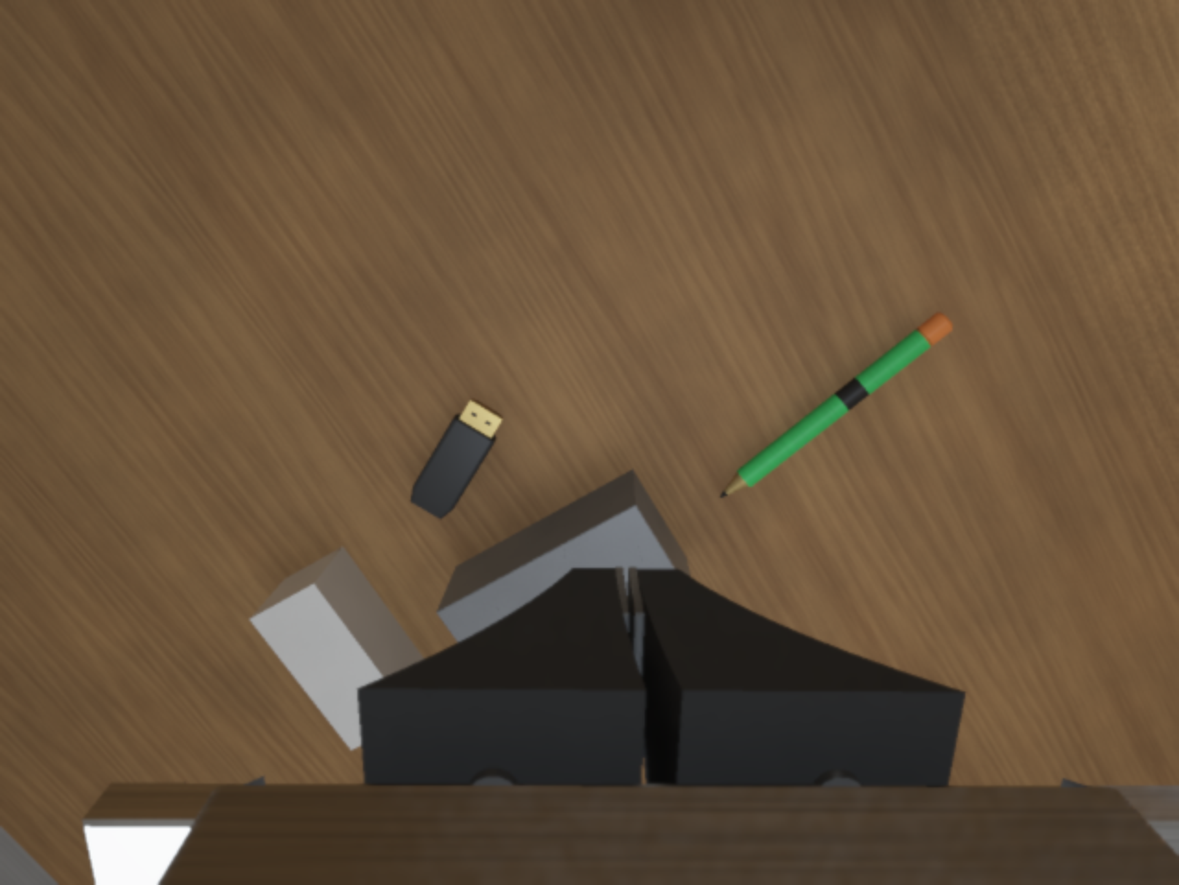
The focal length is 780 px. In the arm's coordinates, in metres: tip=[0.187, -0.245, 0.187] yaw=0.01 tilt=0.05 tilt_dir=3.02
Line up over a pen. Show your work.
Pen: at (840, 402)
Spot straight below the gripper: (617, 391)
Offset right in the picture ≈ 0.083 m
Offset up in the picture ≈ 0.000 m
Picture right, in the arm's axes = (cos(yaw), sin(yaw)) = (cos(0.01), sin(0.01)) = (1.000, 0.010)
Picture up, in the arm's axes = (-sin(yaw), cos(yaw)) = (-0.010, 1.000)
Move = offset right · picture right + offset up · picture up = 0.083 · (1.000, 0.010) + 0.000 · (-0.010, 1.000) = (0.083, 0.001) m
Target = tip + move = (0.187, -0.245) + (0.083, 0.001) = (0.270, -0.244) m
Distance to move = √(0.083² + 0.001²) = 0.083 m
Lined up already (within 0.02 m)? 0.083 ≥ 0.02, so no
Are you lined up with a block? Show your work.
Block: at (557, 546)
Spot straight below the gripper: (617, 391)
Offset right in the picture ≈ -0.020 m
Offset up in the picture ≈ -0.048 m
Picture right, in the arm's axes = (cos(yaw), sin(yaw)) = (cos(0.01), sin(0.01)) = (1.000, 0.010)
Picture up, in the arm's axes = (-sin(yaw), cos(yaw)) = (-0.010, 1.000)
Move = offset right · picture right + offset up · picture up = -0.020 · (1.000, 0.010) + (-0.048) · (-0.010, 1.000) = (-0.020, -0.048) m
Target = tip + move = (0.187, -0.245) + (-0.020, -0.048) = (0.167, -0.293) m
Distance to move = √((-0.020)² + (-0.048)²) = 0.052 m
Lined up (within 0.02 m)? 0.052 ≥ 0.02, so no
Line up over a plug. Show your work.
Plug: at (455, 460)
Spot straight below the gripper: (617, 391)
Offset right in the picture ≈ -0.061 m
Offset up in the picture ≈ -0.026 m
Picture right, in the arm's axes = (cos(yaw), sin(yaw)) = (cos(0.01), sin(0.01)) = (1.000, 0.010)
Picture up, in the arm's axes = (-sin(yaw), cos(yaw)) = (-0.010, 1.000)
Move = offset right · picture right + offset up · picture up = -0.061 · (1.000, 0.010) + (-0.026) · (-0.010, 1.000) = (-0.061, -0.027) m
Target = tip + move = (0.187, -0.245) + (-0.061, -0.027) = (0.126, -0.272) m
Distance to move = √((-0.061)² + (-0.027)²) = 0.067 m
Lined up already (within 0.02 m)? 0.067 ≥ 0.02, so no
